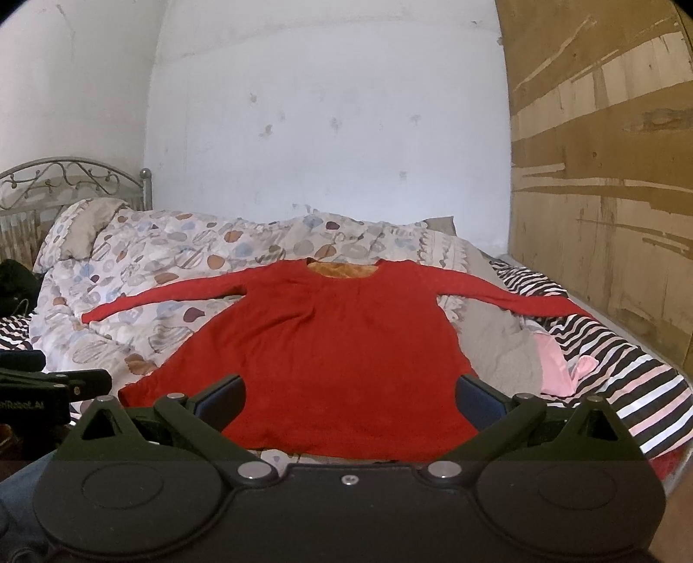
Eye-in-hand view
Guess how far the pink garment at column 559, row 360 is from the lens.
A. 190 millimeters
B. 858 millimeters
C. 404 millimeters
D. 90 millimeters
C.
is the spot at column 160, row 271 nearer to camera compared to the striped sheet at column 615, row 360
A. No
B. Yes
A.
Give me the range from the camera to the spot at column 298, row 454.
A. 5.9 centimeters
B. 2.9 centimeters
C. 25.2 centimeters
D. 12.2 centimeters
C.
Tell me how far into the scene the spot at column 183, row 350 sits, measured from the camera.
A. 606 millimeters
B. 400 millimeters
B.
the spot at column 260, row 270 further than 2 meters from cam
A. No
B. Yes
A.
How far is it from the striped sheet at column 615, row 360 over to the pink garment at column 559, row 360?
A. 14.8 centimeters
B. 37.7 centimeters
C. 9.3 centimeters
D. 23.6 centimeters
C.
